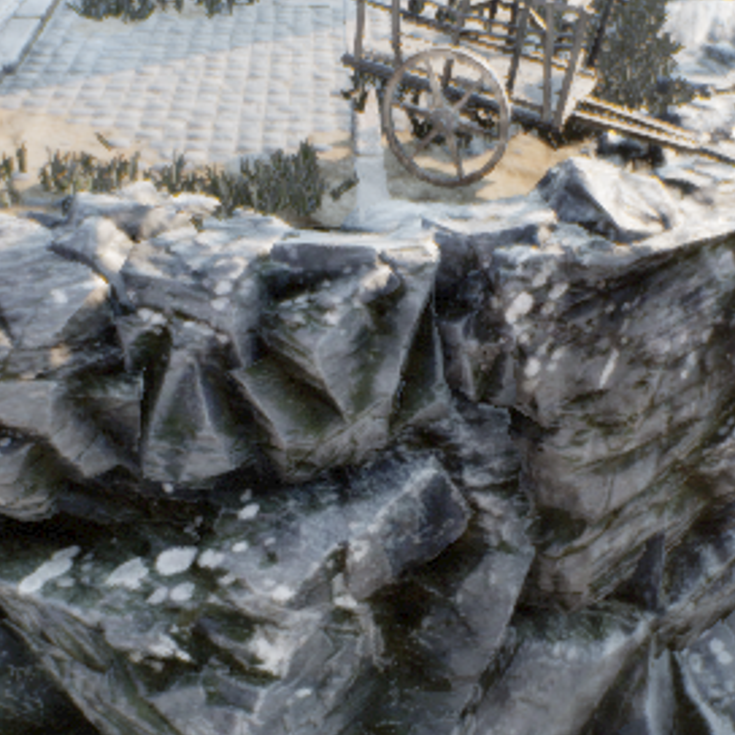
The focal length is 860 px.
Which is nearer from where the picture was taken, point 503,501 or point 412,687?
point 503,501

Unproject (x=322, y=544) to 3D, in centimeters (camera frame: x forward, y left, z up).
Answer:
(737, 38, -158)

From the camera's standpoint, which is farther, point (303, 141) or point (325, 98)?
point (325, 98)

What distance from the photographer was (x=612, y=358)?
7420 mm

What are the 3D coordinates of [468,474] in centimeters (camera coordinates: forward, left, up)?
(785, -94, -102)

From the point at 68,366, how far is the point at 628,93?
6753 mm

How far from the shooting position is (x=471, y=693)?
895 centimetres

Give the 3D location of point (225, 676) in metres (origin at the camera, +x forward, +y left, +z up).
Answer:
(7.63, 1.30, -2.87)

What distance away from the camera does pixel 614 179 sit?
7.79m

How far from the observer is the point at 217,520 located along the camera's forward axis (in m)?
7.72

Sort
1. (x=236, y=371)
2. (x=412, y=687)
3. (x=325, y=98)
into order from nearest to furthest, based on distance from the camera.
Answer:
(x=236, y=371), (x=412, y=687), (x=325, y=98)

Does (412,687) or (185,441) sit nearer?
(185,441)

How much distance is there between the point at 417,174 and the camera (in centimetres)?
847

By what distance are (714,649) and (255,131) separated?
882 centimetres

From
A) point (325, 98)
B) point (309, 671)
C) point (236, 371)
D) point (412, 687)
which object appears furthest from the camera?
point (325, 98)

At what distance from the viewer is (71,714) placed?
870 cm

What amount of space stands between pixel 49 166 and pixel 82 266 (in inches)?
64.7

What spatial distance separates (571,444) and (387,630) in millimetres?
2677

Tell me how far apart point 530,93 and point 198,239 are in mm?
3388

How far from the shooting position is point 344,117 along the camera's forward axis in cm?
971

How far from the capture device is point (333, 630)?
785cm

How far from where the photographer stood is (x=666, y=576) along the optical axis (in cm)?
995

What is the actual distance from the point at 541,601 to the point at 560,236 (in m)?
4.07
